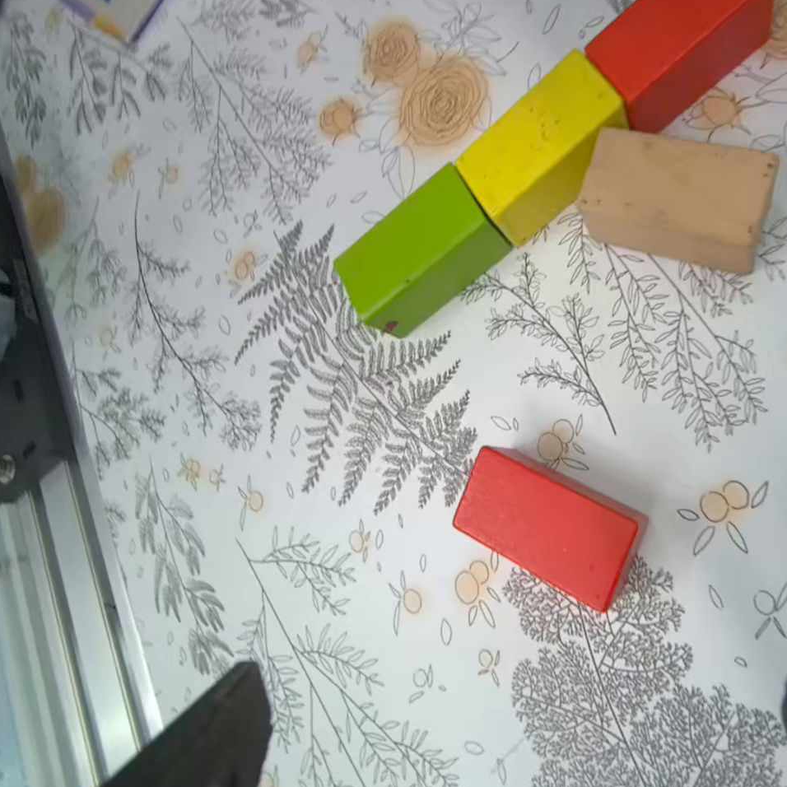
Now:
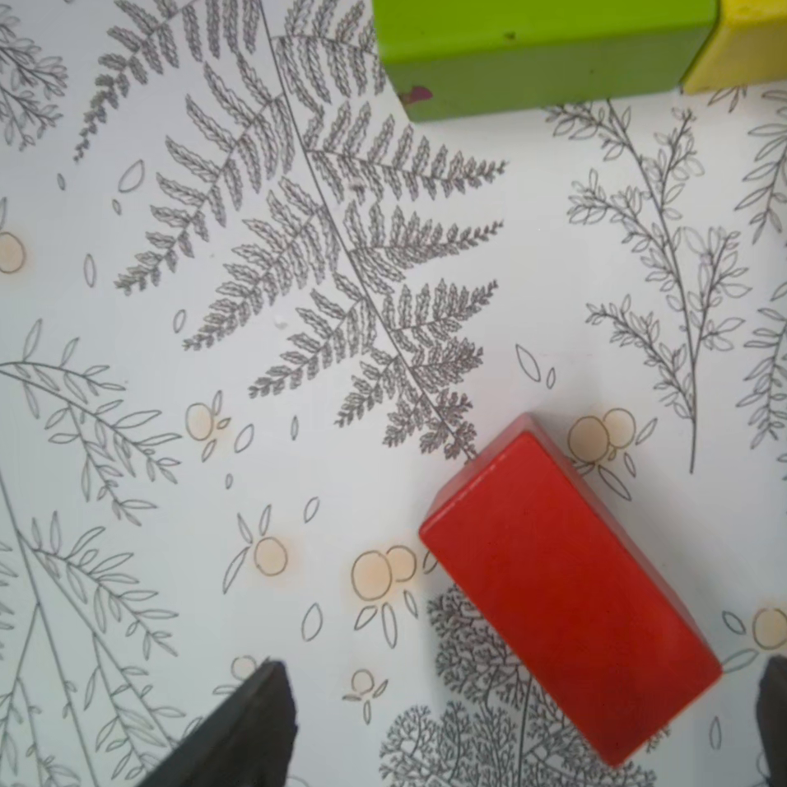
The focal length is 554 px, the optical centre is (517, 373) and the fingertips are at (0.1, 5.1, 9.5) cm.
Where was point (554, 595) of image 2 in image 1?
[538, 532]
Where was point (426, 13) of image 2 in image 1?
[369, 295]
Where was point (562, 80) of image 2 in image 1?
[451, 280]
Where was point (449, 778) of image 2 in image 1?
[559, 704]
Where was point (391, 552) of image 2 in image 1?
[472, 567]
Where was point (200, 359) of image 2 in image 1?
[347, 507]
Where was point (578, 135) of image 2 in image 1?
[478, 297]
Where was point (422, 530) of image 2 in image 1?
[459, 530]
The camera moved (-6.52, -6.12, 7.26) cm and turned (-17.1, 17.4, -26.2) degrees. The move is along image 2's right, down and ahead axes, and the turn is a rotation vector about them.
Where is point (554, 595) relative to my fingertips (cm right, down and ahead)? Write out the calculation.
Same point in image 1: (538, 532)
Lens distortion: small
With the camera's turn undone = (538, 532) rotated by (17.1, -17.4, 26.2) degrees = (337, 324)
Parallax in y = 324 - 595 = -271 px
Pixels from centre = 324 - 373 = -49 px
Depth = (focal length · move down - pixels from centre · move ahead) / parallax = (554 · (-6.12) - (-49) · 7.26) / (-271) = (-3390.48 - (-355.74)) / (-271) = -3034.74 / (-271) = 11.2 cm
Right of the camera ≈ 0.7 cm
Down from the camera ≈ 4.2 cm
Offset = (right, down, depth) - fingertips = (0.7, 4.2, 11.2) - (0.1, 5.1, 9.5) = (0.6, -0.9, 1.7) cm
Would the fingertips close on that exact spot? no
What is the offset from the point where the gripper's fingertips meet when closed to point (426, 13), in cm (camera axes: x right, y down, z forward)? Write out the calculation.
Same point in image 1: (369, 295)
Lens distortion: small
With the camera's turn undone = (369, 295) rotated by (17.1, -17.4, 26.2) degrees = (250, -27)
Parallax in x = 250 - 426 = -176 px
Pixels from centre = 250 - 517 = -267 px
Depth = (focal length · move right - pixels from centre · move ahead) / parallax = (554 · (-6.52) - (-267) · 7.26) / (-176) = (-3612.08 - (-1938.42)) / (-176) = -1673.66 / (-176) = 9.5 cm
Right of the camera ≈ -1.6 cm
Down from the camera ≈ -5.8 cm
Offset = (right, down, depth) - fingertips = (-1.6, -5.8, 9.5) - (0.1, 5.1, 9.5) = (-1.7, -10.9, 0.0) cm
Would the fingertips close on that exact spot? no
